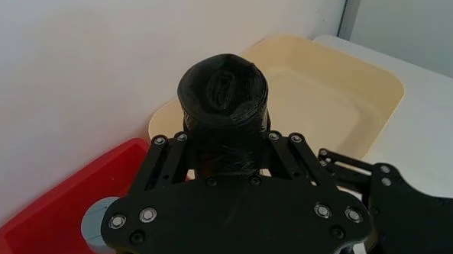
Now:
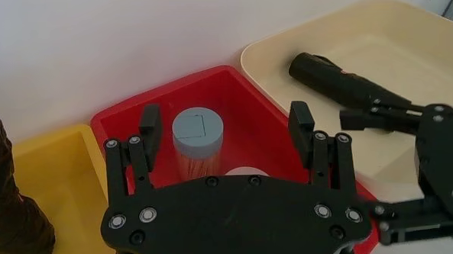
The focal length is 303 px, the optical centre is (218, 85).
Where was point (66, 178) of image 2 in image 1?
out of view
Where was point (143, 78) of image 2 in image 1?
[48, 176]
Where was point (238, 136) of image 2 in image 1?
hidden
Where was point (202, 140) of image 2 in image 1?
hidden
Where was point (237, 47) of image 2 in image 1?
[145, 116]
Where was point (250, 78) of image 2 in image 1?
hidden
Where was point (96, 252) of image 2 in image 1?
out of view
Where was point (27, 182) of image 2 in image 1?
out of view
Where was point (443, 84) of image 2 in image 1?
[340, 104]
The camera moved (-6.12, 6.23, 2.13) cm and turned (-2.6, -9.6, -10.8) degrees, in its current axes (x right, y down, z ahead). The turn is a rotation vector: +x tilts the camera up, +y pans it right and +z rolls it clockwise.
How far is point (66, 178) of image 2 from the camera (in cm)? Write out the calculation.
Same point in image 1: out of view, so can't triangulate
Depth by eye ≈ 33.2 cm
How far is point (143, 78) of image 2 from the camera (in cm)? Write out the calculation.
Same point in image 1: (48, 176)
Lens distortion: small
With the camera's turn undone = (48, 176) rotated by (2.6, 9.6, 10.8) degrees = (99, 129)
Parallax in y = 129 - 78 = 51 px
Pixels from centre = 129 - 85 = 44 px
Depth = (focal length · move down - pixels from centre · move ahead) / parallax = (303 · 6.23 - 44 · 2.13) / 51 = (1887.69 - 93.72) / 51 = 1793.97 / 51 = 35.2 cm
